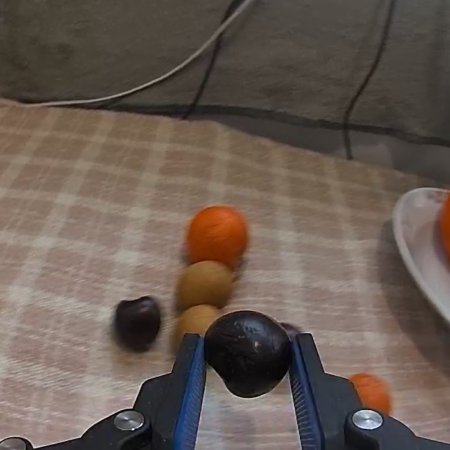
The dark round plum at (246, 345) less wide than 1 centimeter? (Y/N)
N

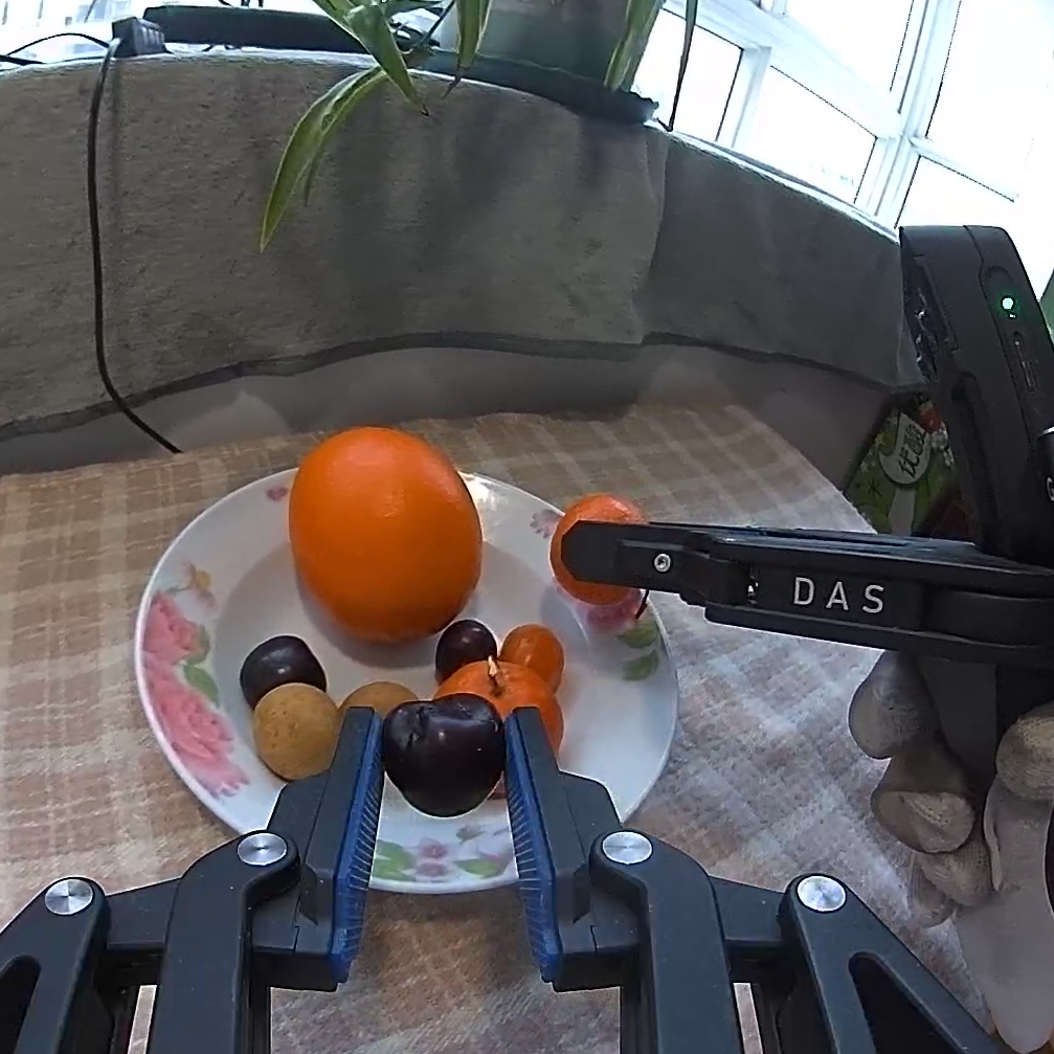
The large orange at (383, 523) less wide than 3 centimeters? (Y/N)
N

